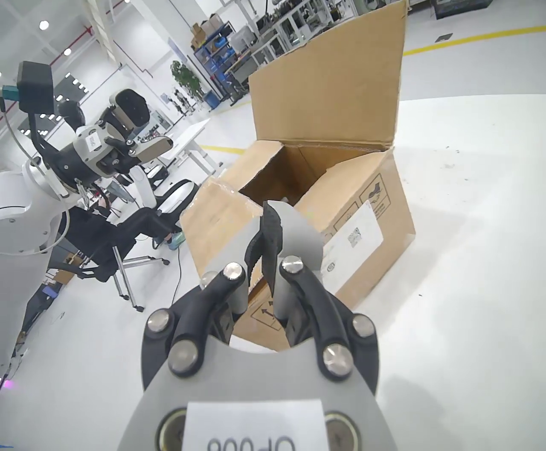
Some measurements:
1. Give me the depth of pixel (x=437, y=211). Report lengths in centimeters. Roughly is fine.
Its depth is about 28 cm.
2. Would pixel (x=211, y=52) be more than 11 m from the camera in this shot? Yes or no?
No.
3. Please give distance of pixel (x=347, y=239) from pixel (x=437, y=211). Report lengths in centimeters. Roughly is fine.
Best guess: 18 cm.
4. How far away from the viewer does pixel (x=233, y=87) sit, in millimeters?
That's 4833 mm.
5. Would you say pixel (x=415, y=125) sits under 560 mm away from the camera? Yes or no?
Yes.
